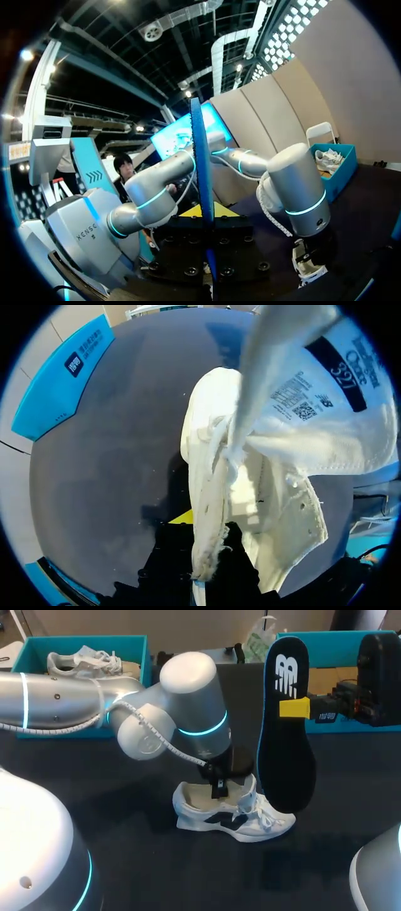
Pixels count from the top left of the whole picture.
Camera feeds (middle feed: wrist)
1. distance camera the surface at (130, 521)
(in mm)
about 142 millimetres
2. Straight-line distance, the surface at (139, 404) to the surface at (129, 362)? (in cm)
about 15 centimetres
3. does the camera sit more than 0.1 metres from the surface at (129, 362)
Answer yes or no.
yes
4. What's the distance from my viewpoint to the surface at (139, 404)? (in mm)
about 179 millimetres
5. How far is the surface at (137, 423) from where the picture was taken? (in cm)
about 17 centimetres
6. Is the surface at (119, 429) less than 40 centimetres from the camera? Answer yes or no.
yes
